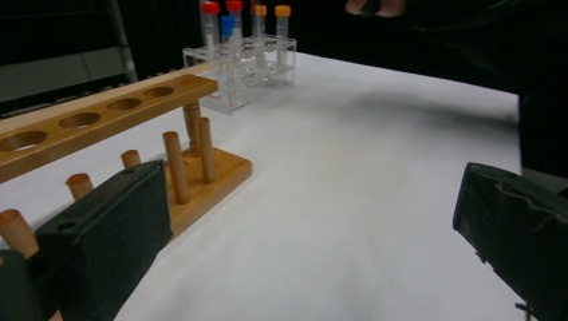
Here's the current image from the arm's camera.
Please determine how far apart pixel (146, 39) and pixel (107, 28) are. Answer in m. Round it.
~0.51 m
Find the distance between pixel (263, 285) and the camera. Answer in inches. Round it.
~7 in
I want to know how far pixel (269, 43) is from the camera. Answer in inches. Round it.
~18 in
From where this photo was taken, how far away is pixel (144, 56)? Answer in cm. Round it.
~224 cm
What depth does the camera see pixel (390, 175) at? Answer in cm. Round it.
~28 cm
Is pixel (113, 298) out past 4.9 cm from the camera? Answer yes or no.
yes
